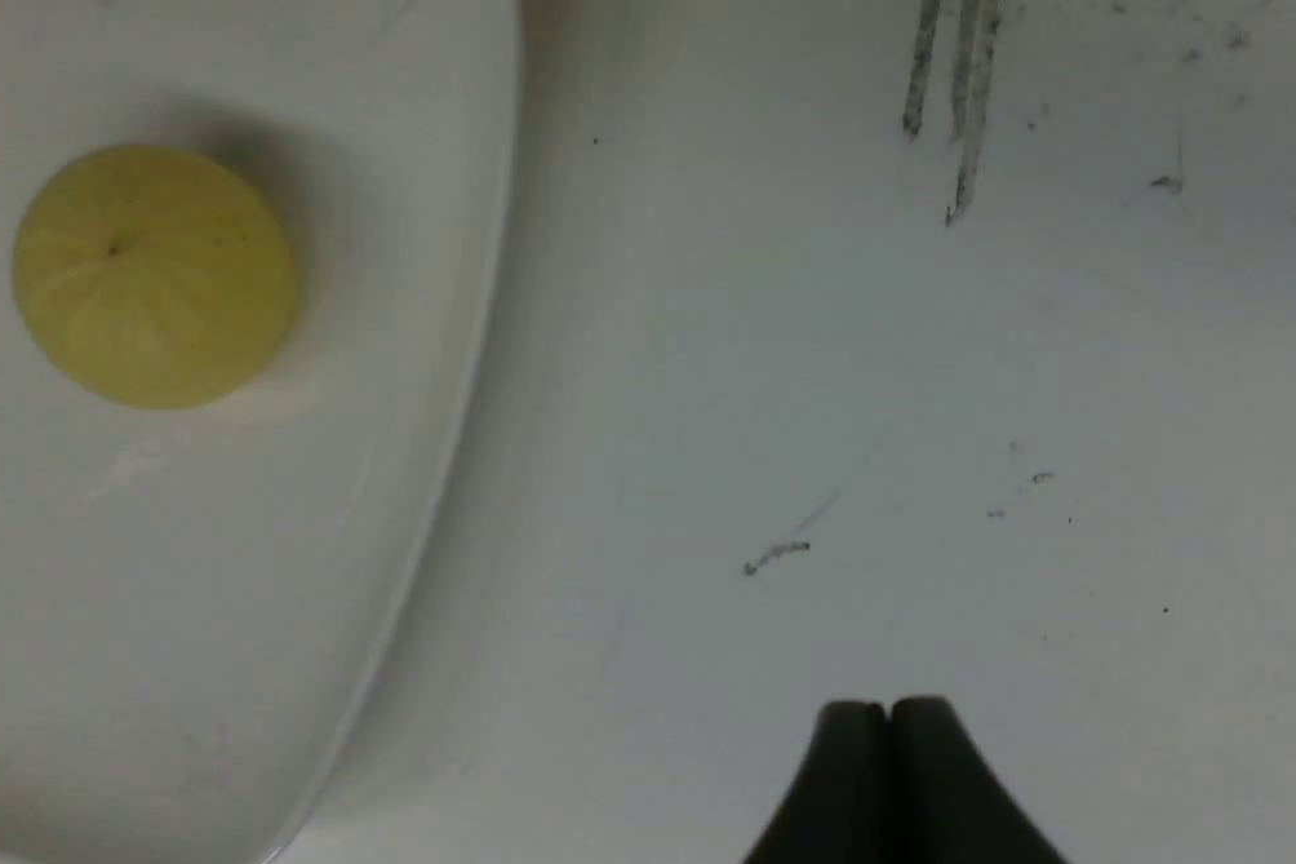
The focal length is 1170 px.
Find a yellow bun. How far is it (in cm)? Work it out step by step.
Position in the image: (154, 273)
Opposite edges: (72, 380), (237, 173)
Apparent size = √((237 − 72)² + (380 − 173)²) = 265 px
Real size ≈ 5.7 cm
Distance = focal length × real size ÷ apparent size = 1170 × 5.7 ÷ 265 = 25.2 cm
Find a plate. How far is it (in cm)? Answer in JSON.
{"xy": [243, 645], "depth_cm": 27.5}
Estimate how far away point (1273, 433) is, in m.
0.257
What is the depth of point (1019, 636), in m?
0.260
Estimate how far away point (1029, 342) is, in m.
0.261
